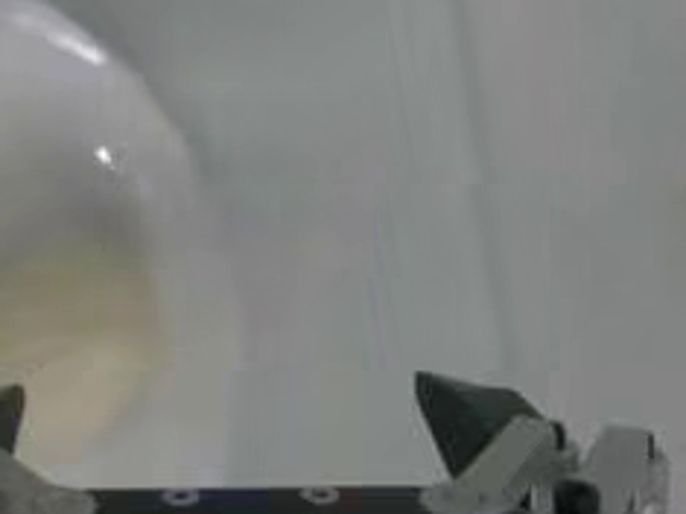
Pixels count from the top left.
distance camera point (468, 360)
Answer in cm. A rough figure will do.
56 centimeters

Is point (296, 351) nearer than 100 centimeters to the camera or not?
yes

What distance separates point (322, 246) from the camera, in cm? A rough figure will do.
50 centimeters

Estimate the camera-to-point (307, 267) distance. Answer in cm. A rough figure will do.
49 centimeters

